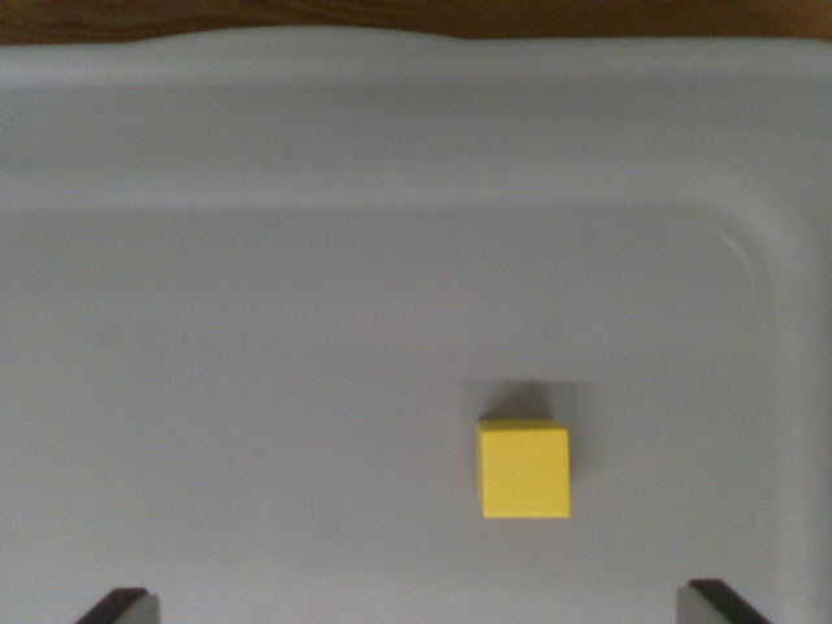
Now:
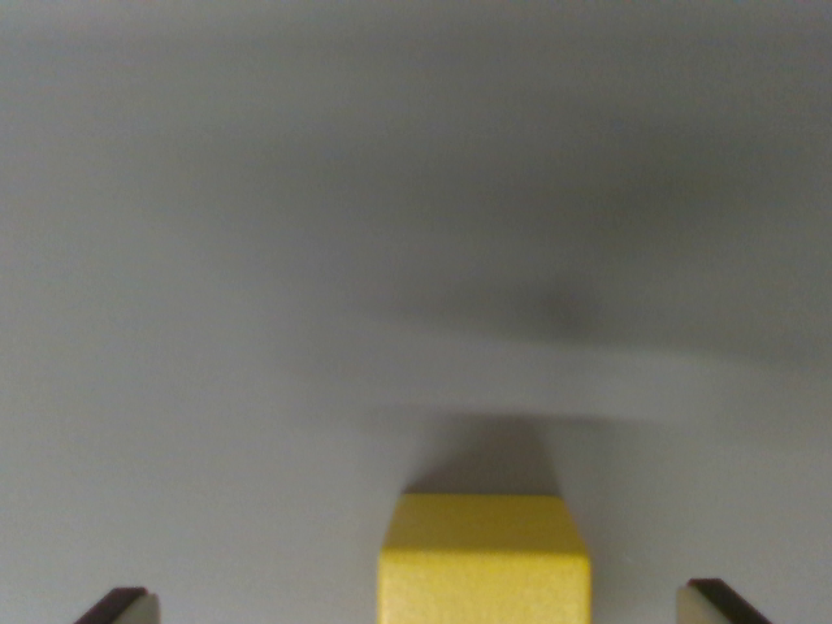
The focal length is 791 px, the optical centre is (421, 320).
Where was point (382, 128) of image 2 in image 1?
[467, 251]
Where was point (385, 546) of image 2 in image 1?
[481, 428]
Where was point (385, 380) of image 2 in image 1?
[470, 366]
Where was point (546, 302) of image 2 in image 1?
[543, 328]
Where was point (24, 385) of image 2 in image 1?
[300, 373]
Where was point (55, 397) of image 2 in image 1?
[315, 378]
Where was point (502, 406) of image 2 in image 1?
[525, 377]
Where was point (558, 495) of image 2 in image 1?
[551, 418]
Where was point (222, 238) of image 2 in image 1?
[394, 302]
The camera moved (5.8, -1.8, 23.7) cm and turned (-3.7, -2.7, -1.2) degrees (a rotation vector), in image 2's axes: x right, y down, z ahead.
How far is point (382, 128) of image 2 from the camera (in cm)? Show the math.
In image 1: (467, 251)
Lens distortion: small
With the camera's turn undone = (467, 251) rotated by (3.7, 2.7, 1.2) degrees = (507, 200)
Shift in x = 507 − 382 = 125 px
Pixels from centre = 507 − 421 = 86 px
Depth = (focal length × move right − pixels from centre × move ahead) / shift = (791 × 5.8 − 86 × 23.7) / 125 = (4587.8 − 2038.2) / 125 = 2549.6 / 125 = 20.4 cm
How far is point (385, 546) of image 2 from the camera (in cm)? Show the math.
In image 1: (481, 428)
Lens distortion: small
With the camera's turn undone = (481, 428) rotated by (3.7, 2.7, 1.2) degrees = (516, 378)
Shift in y = 378 − 546 = -168 px
Pixels from centre = 378 − 320 = 58 px
Depth = (focal length × move down − pixels from centre × move ahead) / shift = (791 × (-1.8) − 58 × 23.7) / (-168) = (-1423.8 − 1374.6) / (-168) = -2798.4 / (-168) = 16.7 cm
